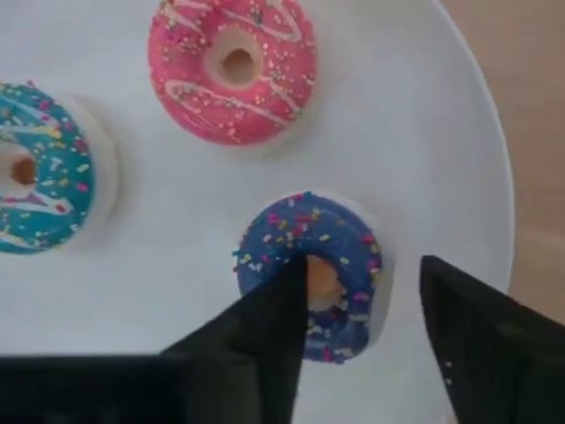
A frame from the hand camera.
Moving straight along its axis, the tool tip reaches the level of the teal donut located at column 13, row 118 after 0.3 inches.
The gap between the jaw tips and the tiny blue donut located at column 306, row 224 is about 1.0 inches.
From the hand's current position, the teal donut located at column 13, row 118 is to the left.
The tiny red donut located at column 233, row 54 is located 2.9 inches from the end effector's fingertips.
Going by the hand-eye camera, the hand must shift toward the teal donut located at column 13, row 118 up.
